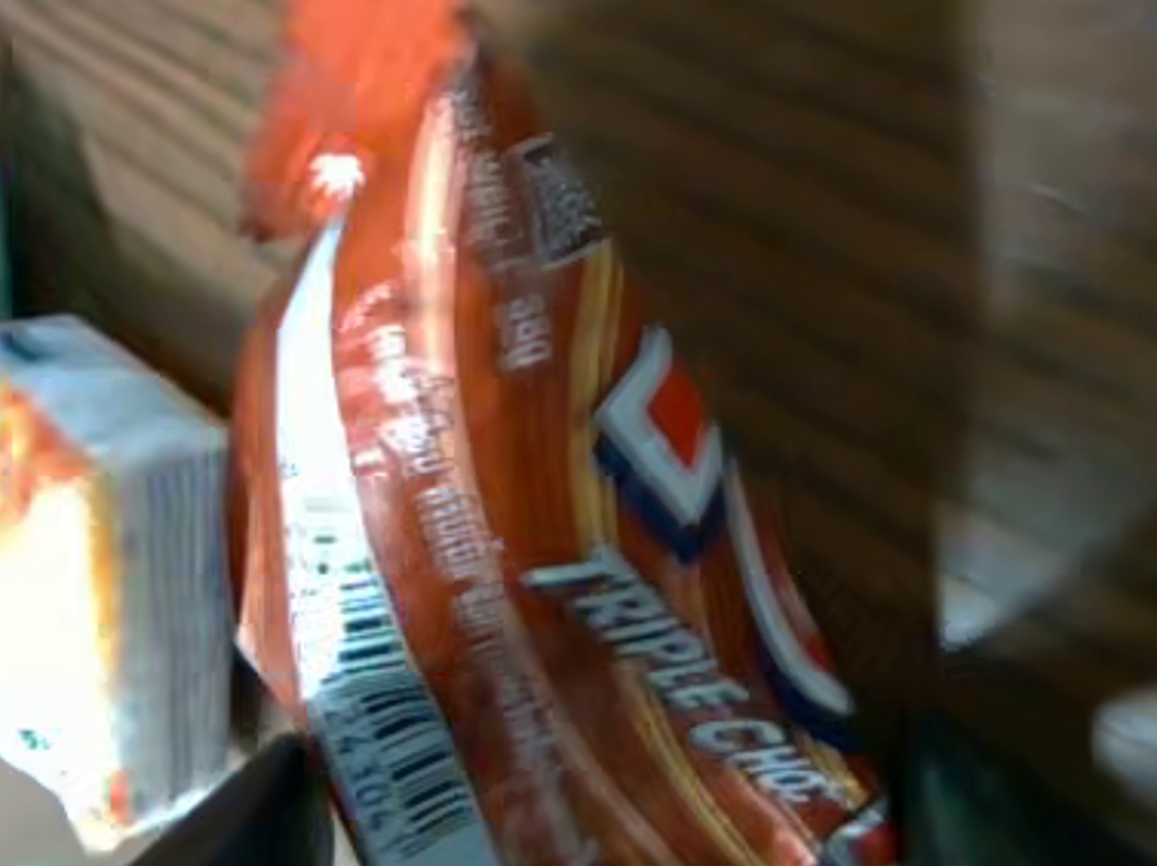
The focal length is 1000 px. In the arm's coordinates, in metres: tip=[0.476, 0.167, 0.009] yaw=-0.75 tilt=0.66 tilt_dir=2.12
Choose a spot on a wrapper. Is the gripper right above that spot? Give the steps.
Wrapper: at (529, 637)
Going straight down, the gripper lands at: (590, 801)
Error right in the picture ≈ 0.001 m
Error up in the picture ≈ 0.021 m
Picture right, in the arm's axes = (cos(yaw), sin(yaw)) = (cos(-0.75), sin(-0.75)) = (0.732, -0.682)
Picture up, in the arm's axes = (-sin(yaw), cos(yaw)) = (0.682, 0.732)
Move = error right · picture right + error up · picture up = 0.001 · (0.732, -0.682) + 0.021 · (0.682, 0.732) = (0.015, 0.015) m
New position = tip + move = (0.476, 0.167) + (0.015, 0.015) = (0.491, 0.182) m
Length of the move = √(0.015² + 0.015²) = 0.021 m
Lined up (within 0.02 m)? 0.021 ≥ 0.02, so no
